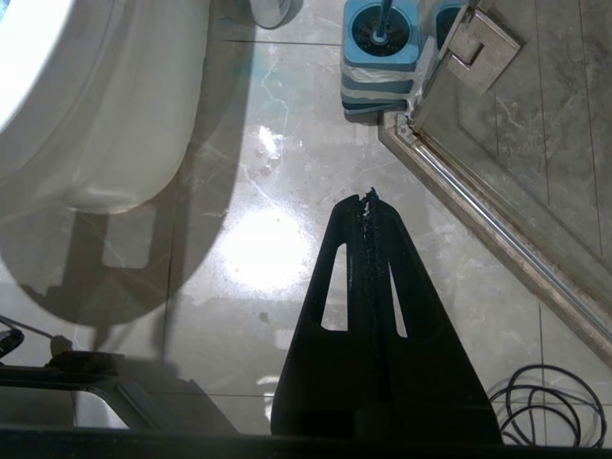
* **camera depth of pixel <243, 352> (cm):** 61.7
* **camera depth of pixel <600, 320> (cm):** 56.1
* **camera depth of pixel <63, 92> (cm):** 28.6
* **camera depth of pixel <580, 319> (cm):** 57.2
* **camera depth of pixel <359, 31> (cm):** 55.2
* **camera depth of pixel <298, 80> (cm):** 70.7
